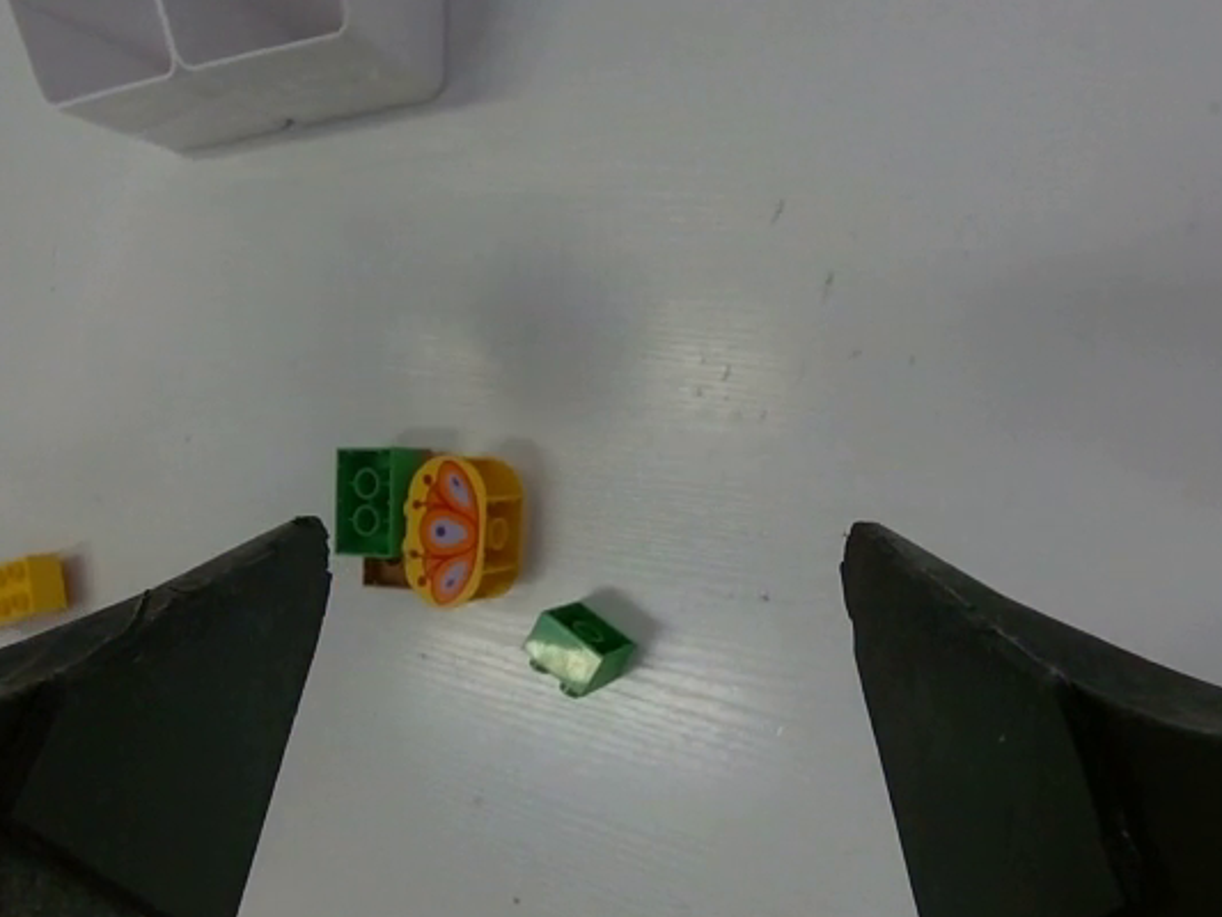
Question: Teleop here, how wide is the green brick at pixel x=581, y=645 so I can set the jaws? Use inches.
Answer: approx. 1.6 inches

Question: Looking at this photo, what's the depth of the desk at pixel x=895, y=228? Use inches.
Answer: approx. 13.3 inches

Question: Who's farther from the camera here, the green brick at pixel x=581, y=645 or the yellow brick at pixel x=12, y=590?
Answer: the yellow brick

